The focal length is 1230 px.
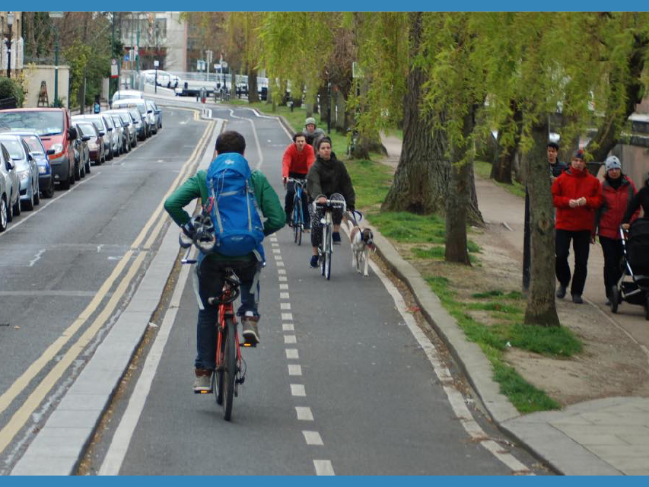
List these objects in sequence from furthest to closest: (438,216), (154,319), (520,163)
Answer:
1. (520,163)
2. (438,216)
3. (154,319)

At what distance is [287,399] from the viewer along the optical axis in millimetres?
9568

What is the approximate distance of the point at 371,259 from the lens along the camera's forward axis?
737 inches

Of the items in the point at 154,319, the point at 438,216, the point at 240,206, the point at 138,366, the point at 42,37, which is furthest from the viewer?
the point at 42,37

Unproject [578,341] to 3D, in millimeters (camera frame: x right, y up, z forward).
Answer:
(2491, -958, 12099)

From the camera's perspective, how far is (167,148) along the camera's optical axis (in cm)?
5313

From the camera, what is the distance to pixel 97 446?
7.88 metres

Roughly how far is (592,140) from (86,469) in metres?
8.86

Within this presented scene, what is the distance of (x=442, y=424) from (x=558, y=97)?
3.14 m

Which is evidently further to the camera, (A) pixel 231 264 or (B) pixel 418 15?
(B) pixel 418 15

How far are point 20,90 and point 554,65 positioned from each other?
1852 inches

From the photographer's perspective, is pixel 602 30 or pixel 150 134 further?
pixel 150 134

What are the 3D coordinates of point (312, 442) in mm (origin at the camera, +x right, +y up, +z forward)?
(-81, -1320, 8171)

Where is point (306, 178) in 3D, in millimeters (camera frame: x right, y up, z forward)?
(-258, 919, 17405)

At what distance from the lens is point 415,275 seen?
16.3 m

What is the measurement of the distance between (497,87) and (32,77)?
57.2 m

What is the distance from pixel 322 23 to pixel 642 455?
9.54 meters

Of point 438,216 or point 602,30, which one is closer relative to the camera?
point 602,30

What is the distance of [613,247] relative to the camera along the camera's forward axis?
14.8m

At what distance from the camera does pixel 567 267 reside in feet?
50.0

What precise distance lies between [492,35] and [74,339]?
490 cm

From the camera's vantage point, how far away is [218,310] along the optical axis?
8.84m

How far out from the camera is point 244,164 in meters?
8.60
